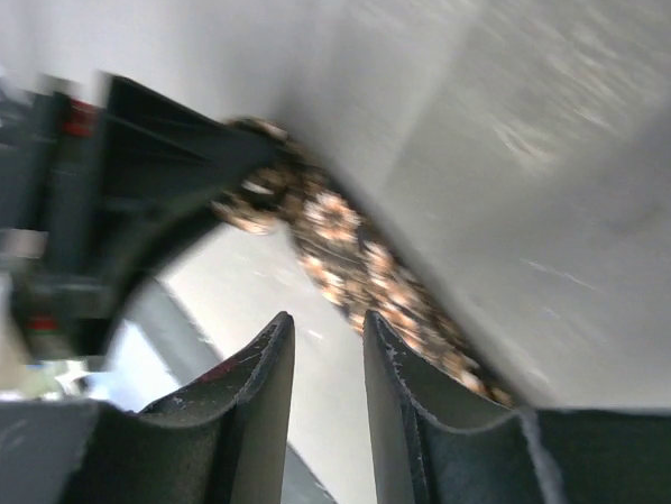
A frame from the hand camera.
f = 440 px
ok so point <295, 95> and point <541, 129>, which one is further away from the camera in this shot point <295, 95>
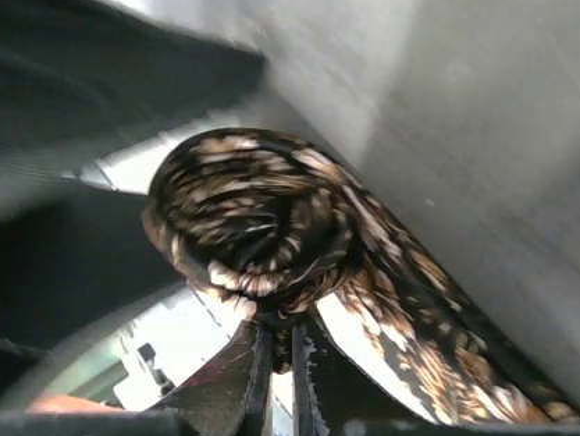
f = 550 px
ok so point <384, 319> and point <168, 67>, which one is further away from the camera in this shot point <384, 319>
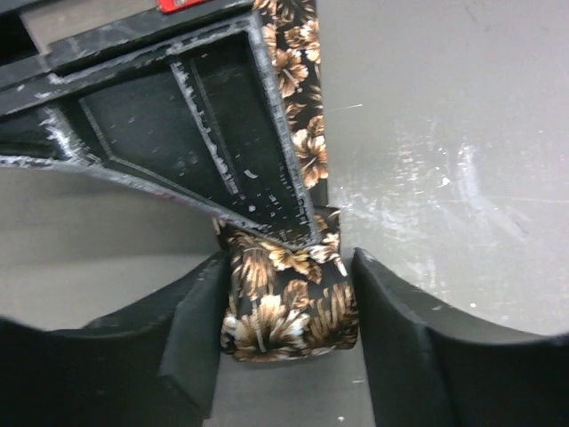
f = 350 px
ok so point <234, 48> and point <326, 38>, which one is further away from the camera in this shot point <326, 38>
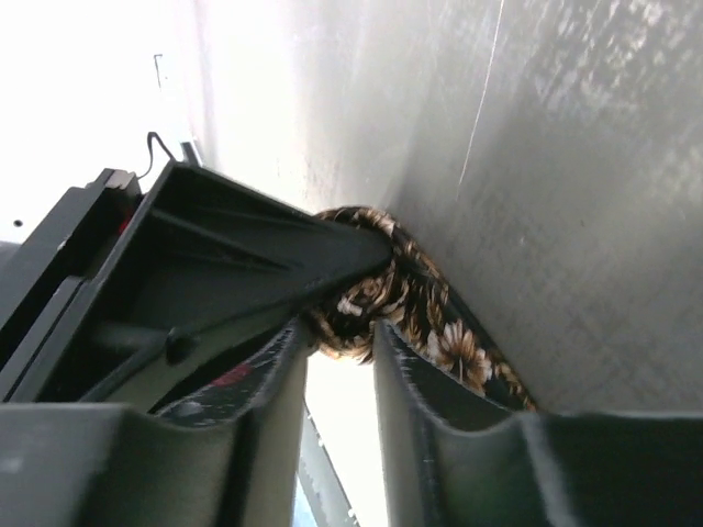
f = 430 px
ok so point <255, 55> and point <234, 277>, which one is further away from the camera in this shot point <255, 55>
